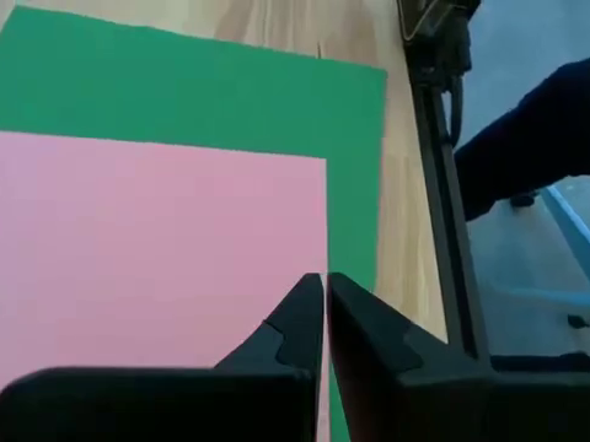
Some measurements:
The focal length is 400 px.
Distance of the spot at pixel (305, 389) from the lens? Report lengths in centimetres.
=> 3.6 cm
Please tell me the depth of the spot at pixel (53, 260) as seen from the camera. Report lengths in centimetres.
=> 18.3 cm
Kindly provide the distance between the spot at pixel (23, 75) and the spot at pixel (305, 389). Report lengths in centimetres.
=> 26.1 cm
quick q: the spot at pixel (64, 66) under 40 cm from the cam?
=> yep
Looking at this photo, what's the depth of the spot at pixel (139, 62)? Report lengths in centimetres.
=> 23.4 cm
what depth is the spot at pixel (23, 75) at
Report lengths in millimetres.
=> 220 mm
